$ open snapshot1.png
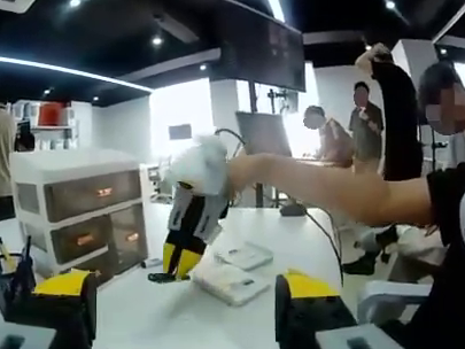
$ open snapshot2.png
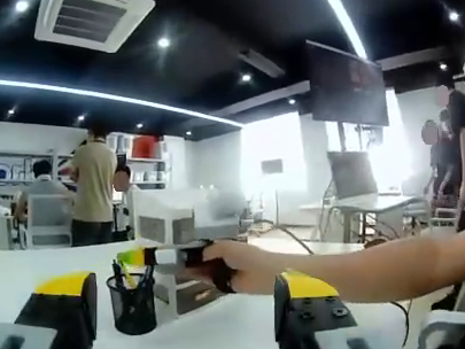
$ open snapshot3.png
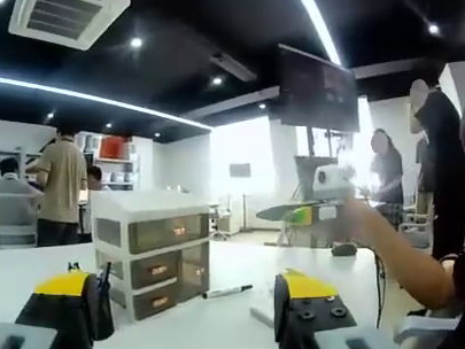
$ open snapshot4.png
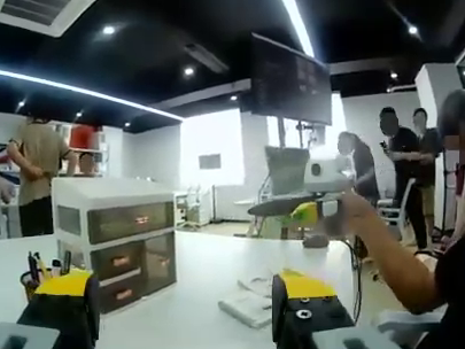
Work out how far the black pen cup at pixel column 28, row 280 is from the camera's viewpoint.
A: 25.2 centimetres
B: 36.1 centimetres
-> A
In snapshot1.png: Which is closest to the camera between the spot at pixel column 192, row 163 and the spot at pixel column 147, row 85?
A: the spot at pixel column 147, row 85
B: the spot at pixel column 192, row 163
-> B
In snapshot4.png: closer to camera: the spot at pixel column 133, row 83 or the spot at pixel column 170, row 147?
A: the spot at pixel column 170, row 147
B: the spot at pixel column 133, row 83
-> B
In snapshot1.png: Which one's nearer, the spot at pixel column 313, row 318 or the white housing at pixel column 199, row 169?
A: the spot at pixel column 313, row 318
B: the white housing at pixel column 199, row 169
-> A
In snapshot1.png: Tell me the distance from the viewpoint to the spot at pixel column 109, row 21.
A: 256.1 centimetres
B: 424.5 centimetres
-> A
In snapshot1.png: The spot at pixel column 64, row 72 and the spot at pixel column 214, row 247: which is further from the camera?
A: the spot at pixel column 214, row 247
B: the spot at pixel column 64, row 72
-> B
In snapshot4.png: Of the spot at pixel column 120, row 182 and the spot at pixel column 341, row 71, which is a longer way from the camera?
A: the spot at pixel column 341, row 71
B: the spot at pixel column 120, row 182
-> A
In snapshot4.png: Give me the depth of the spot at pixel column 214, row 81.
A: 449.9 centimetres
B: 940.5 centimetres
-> A
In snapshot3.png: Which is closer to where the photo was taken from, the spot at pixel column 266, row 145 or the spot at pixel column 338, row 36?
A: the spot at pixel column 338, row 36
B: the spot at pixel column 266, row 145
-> A
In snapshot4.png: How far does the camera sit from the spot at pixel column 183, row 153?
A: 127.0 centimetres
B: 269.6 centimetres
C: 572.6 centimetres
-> C
